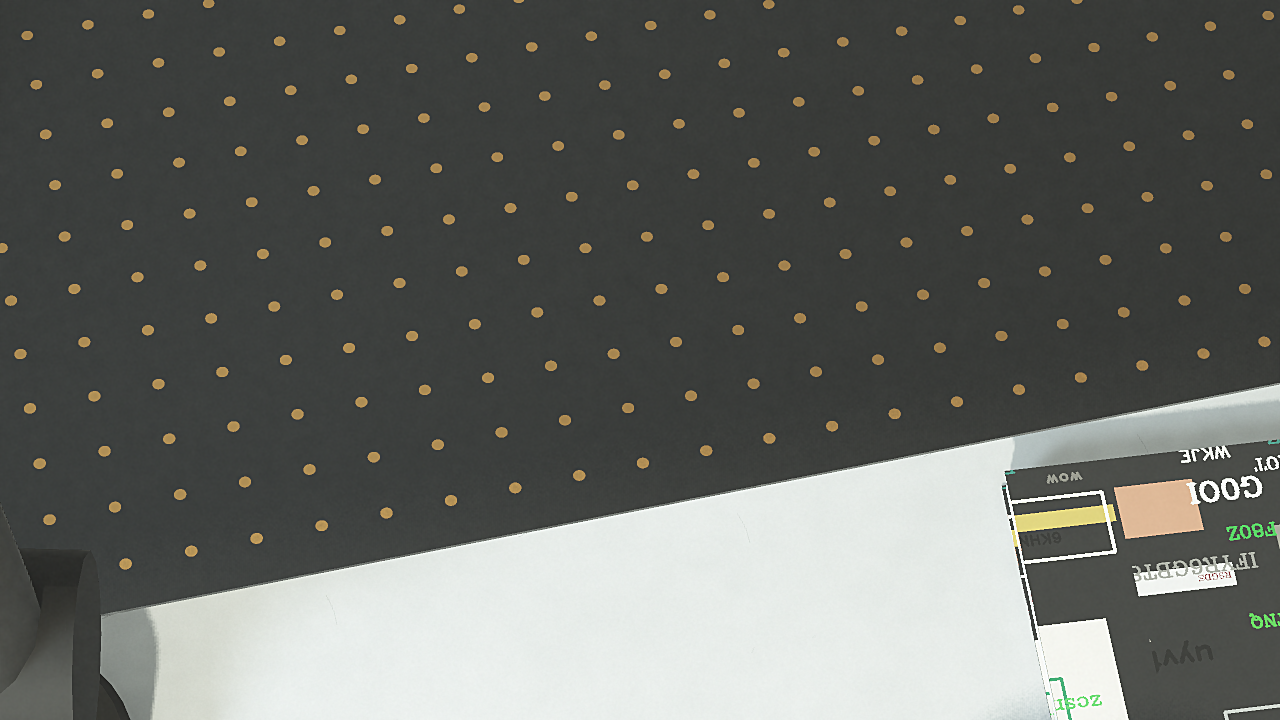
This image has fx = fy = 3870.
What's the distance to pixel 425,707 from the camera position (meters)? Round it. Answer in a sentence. It's roughly 1.6 m from the lens.
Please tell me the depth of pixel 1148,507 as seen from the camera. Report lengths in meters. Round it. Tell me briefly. Estimated at 1.6 m.
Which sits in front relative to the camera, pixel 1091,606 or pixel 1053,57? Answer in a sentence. That would be pixel 1091,606.
